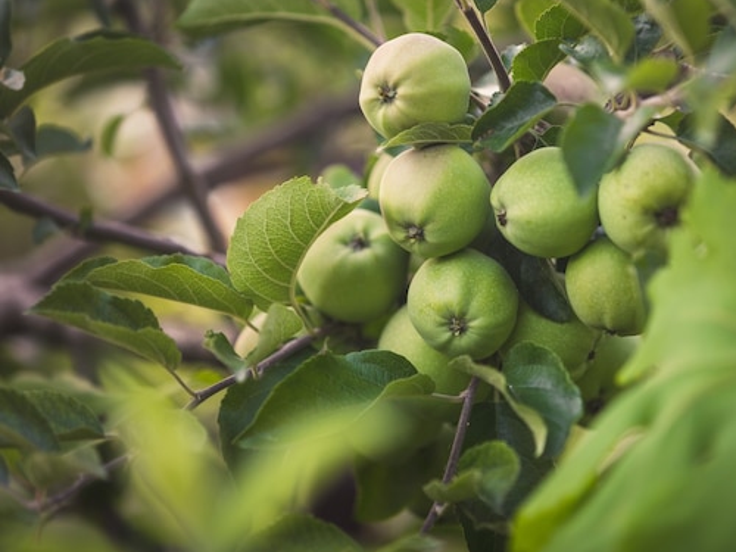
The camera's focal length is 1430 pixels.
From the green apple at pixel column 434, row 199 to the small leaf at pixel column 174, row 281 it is thirteen centimetres.
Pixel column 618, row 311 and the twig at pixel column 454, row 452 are ten centimetres apart.
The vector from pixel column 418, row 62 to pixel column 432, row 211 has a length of seven centimetres.
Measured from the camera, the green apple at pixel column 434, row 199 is sixty-four centimetres away.
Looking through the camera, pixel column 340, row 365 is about sixty-four centimetres away.
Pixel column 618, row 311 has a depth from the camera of sixty-two centimetres.
